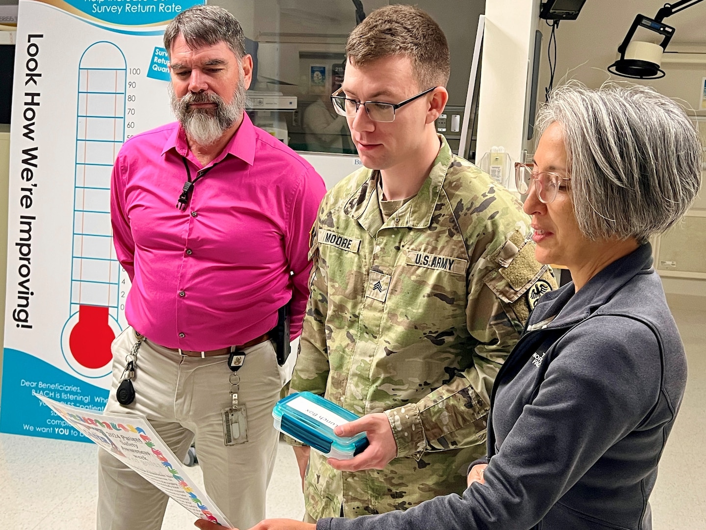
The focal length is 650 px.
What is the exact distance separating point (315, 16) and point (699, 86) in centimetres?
489

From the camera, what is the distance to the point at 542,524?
3.20 ft

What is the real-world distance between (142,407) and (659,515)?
2.41m

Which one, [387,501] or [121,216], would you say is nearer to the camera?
[387,501]

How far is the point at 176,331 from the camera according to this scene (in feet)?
6.09

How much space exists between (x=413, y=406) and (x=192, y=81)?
3.88 feet

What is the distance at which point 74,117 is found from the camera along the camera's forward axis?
3223 millimetres

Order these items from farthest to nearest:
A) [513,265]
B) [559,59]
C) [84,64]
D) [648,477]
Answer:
[559,59]
[84,64]
[513,265]
[648,477]

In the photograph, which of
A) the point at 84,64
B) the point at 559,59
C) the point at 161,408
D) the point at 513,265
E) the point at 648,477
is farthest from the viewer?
the point at 559,59

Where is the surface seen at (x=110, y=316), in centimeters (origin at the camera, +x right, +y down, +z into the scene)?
(-121, 26, 327)

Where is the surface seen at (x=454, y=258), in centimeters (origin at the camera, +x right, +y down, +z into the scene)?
(20, -1, 131)

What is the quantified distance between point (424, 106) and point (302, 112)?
94.2 inches

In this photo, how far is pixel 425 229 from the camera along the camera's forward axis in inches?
53.4

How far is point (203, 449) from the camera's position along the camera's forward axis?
195 centimetres

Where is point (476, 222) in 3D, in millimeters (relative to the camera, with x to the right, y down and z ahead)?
(250, -87, 1319)

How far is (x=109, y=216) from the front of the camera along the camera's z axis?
3.22 metres

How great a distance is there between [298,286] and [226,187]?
1.27ft

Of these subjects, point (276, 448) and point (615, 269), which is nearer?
point (615, 269)

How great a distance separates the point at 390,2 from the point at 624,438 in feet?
11.2

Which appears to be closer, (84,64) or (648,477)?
(648,477)

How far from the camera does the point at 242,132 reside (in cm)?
196

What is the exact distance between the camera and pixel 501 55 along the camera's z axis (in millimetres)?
3047

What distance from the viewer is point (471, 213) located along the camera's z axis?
4.36 ft
